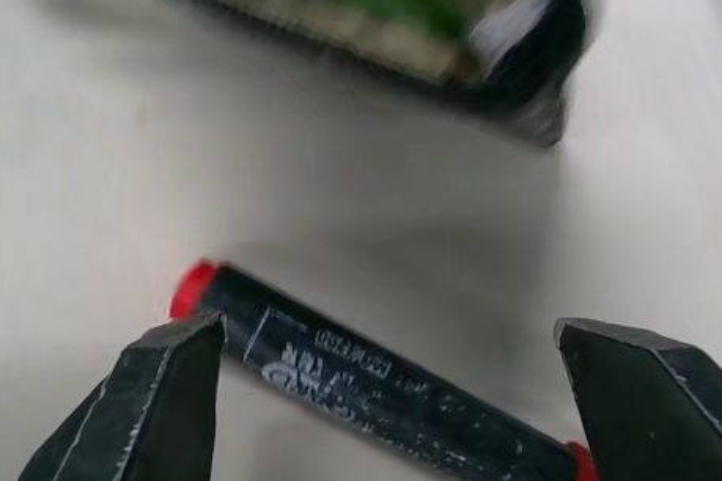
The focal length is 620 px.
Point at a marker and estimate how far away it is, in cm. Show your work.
Pixel: (395, 403)
Edges: (392, 450), (431, 373)
Span in the image = √((431 - 392)² + (450 - 373)²) = 86 px
True span ≈ 2.0 cm
Distance = focal length × true span / span in the image = 620 × 2.0 / 86 = 14.4 cm
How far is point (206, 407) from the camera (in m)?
0.090
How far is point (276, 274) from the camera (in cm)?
15.5
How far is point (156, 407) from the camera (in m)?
0.069
